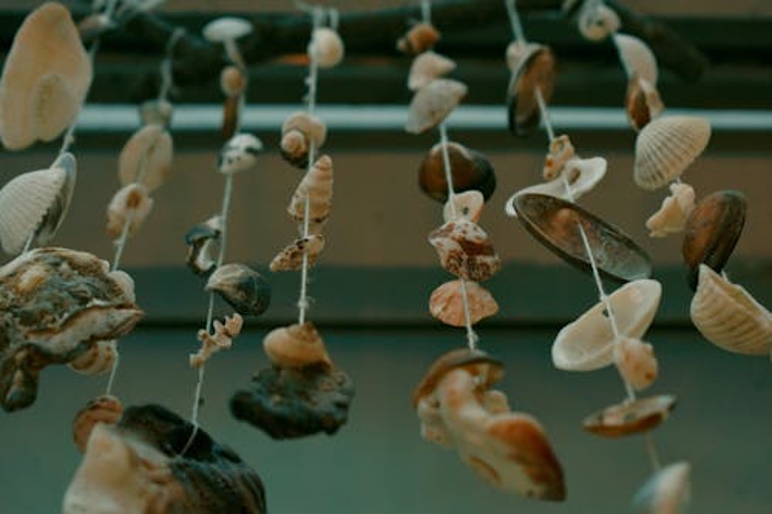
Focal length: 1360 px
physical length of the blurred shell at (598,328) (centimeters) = 4.7
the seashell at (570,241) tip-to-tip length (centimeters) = 5.8
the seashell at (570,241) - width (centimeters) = 2.0
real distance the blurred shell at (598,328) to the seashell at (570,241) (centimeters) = 4.0
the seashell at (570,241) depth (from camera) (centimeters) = 51.1
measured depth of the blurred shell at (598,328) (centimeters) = 48.8
